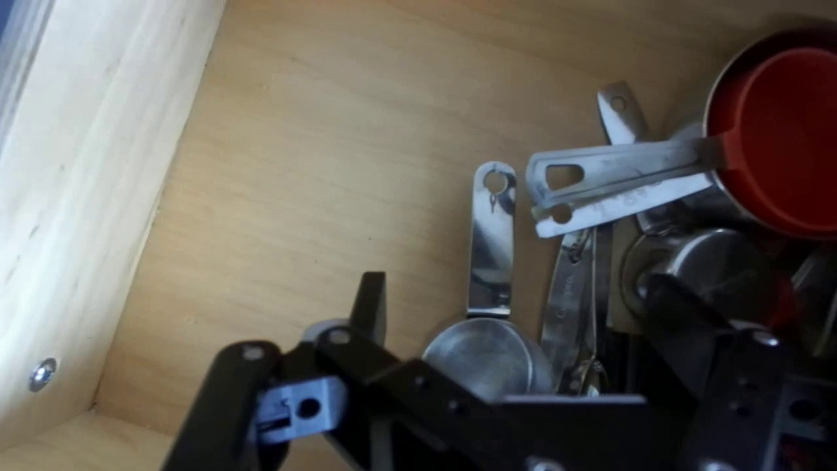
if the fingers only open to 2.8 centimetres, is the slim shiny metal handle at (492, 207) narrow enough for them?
yes
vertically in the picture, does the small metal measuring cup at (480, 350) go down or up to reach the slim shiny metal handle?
up
